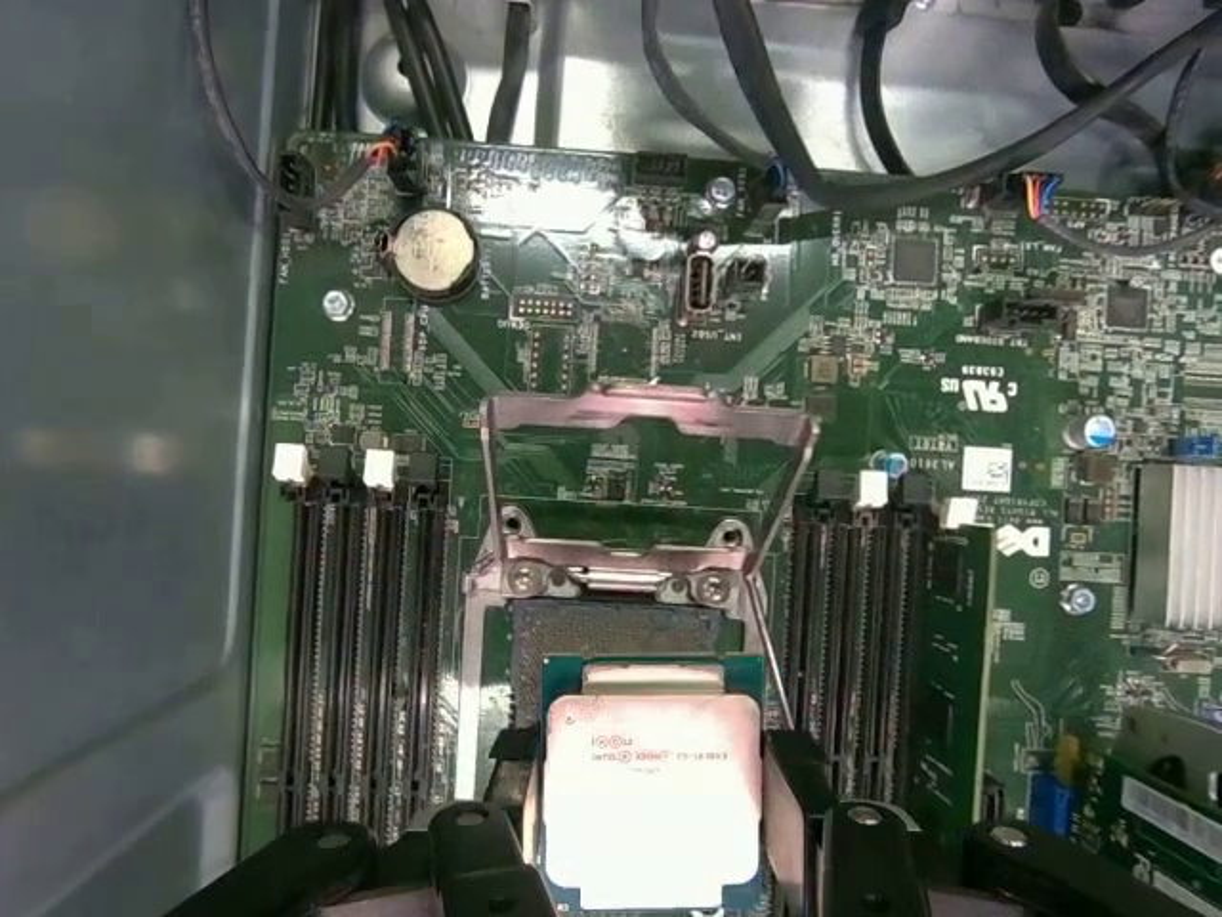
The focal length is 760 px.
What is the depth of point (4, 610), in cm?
10.8
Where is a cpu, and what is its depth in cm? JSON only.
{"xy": [653, 805], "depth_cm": 14.4}
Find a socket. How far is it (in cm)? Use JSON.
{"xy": [615, 640], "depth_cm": 18.7}
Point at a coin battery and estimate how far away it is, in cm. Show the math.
Position in the image: (434, 251)
Edge pixels: (409, 218), (463, 290)
Size in pixels = √((463 − 409)² + (290 − 218)²) = 90 px
Actual size ≈ 2.2 cm
Distance from the camera = focal length × actual size ÷ size in pixels = 760 × 2.2 ÷ 90 = 18.6 cm
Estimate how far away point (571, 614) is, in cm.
18.7
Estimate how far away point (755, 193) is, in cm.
19.1
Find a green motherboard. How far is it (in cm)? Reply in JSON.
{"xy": [575, 325], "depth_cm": 19.3}
